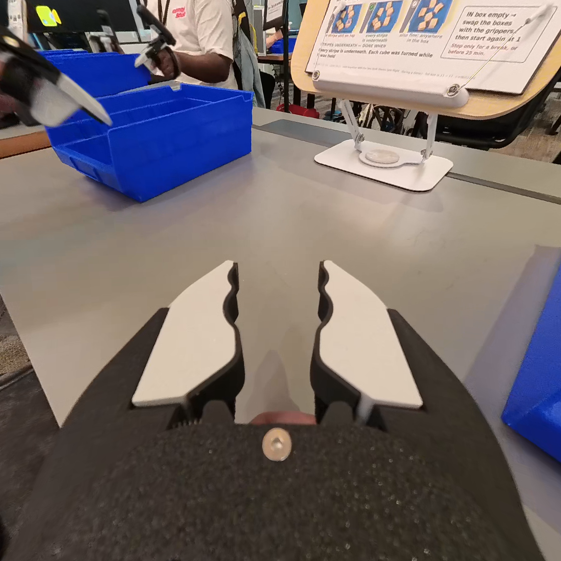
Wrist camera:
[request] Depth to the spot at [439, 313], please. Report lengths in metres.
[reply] 0.219 metres
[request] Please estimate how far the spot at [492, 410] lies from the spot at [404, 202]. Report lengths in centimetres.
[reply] 28.7 centimetres
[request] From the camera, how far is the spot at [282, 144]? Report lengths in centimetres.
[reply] 54.5 centimetres
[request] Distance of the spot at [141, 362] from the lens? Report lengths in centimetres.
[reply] 7.0 centimetres
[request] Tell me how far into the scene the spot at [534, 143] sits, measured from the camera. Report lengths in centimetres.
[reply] 242.9 centimetres
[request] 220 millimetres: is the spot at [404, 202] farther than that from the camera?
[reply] Yep
